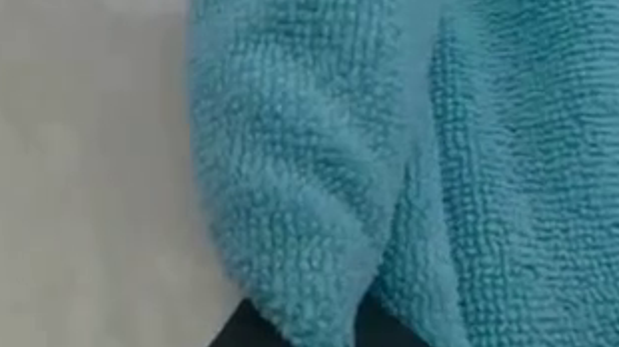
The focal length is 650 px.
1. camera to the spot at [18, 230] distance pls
5.1 in.
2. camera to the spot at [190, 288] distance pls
4.9 in.
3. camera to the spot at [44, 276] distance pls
4.9 in.
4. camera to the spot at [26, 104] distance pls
5.7 in.
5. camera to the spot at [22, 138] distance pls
5.5 in.
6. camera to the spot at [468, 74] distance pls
5.3 in.
